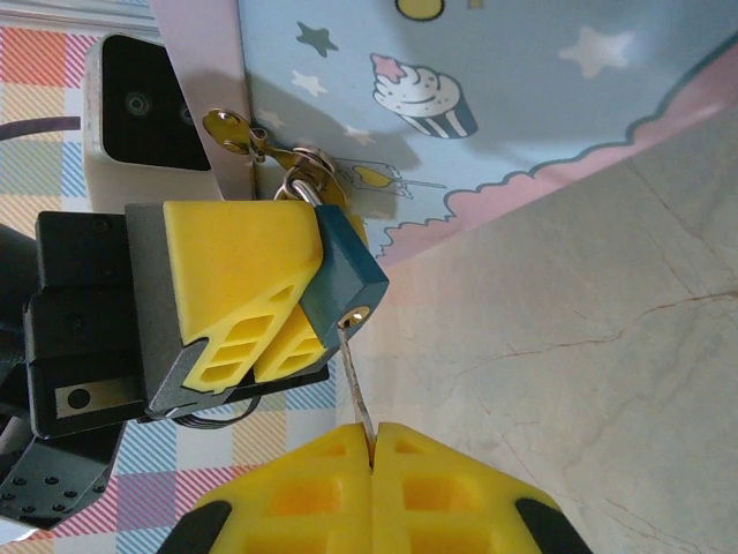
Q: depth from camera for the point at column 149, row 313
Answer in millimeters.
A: 119 millimeters.
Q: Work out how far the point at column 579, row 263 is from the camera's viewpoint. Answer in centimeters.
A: 14.9 centimeters.
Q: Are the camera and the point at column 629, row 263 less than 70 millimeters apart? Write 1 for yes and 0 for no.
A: 0
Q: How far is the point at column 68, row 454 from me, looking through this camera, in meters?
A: 0.212 meters.
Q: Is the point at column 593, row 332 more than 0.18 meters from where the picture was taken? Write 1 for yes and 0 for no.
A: 0
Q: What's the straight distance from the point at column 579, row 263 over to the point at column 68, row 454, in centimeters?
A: 23.7 centimeters.
